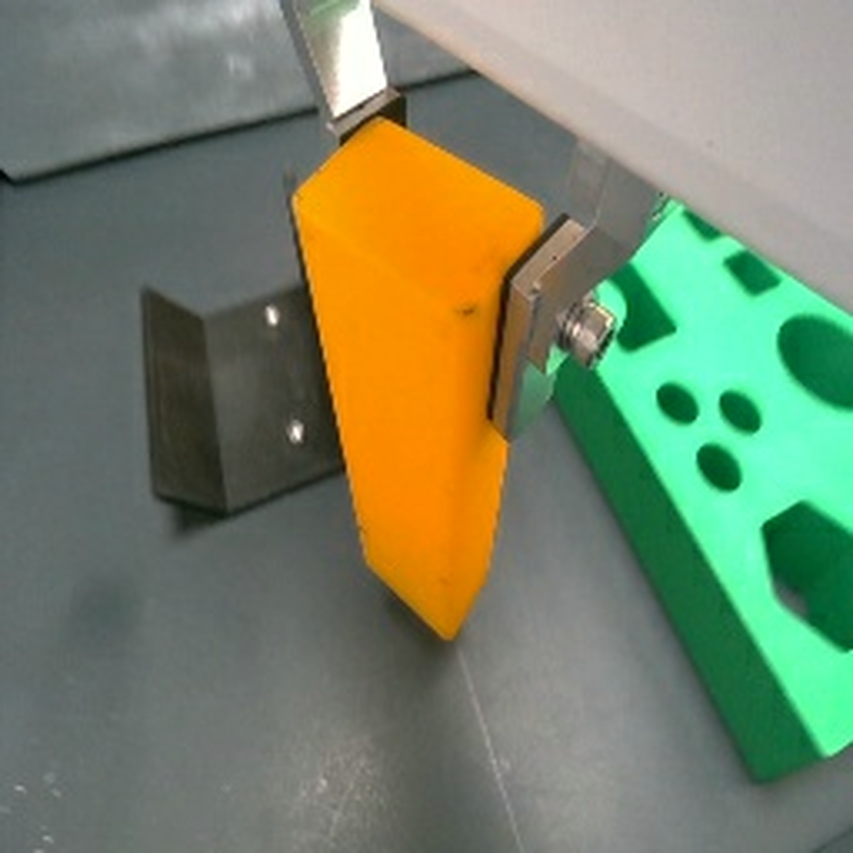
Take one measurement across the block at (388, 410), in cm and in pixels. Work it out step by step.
Physical span ≈ 15.1 cm
Edge pixels: (366, 555), (429, 143)
Span in the image = √((429 - 366)² + (555 - 143)²) = 417 px
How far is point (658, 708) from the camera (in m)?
0.25
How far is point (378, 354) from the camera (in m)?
0.14
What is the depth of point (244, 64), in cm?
45.1
